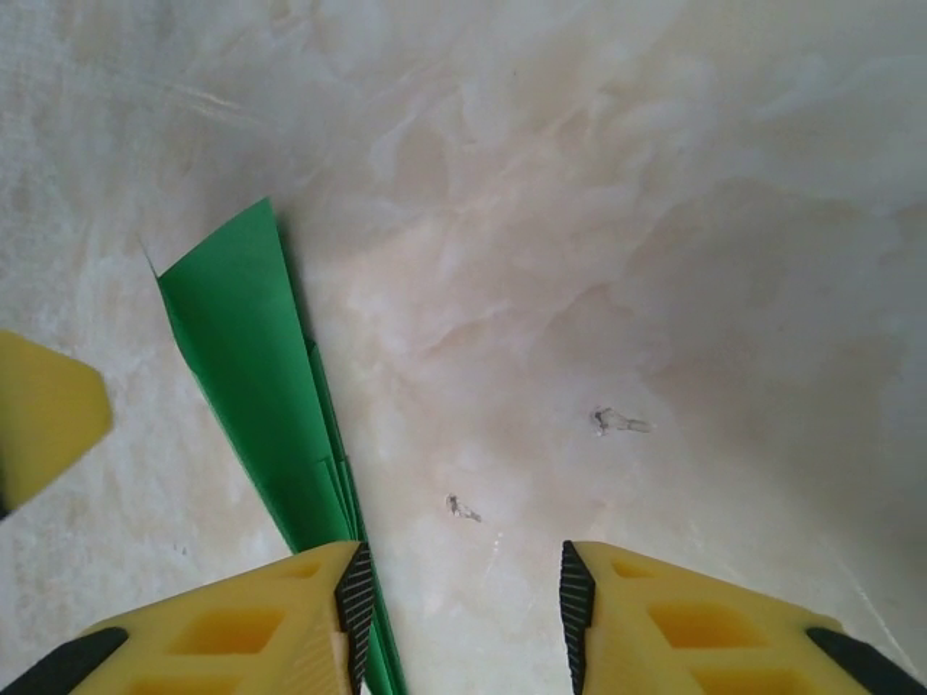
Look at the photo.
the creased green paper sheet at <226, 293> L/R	Left.
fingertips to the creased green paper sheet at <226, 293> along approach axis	13.9 cm.
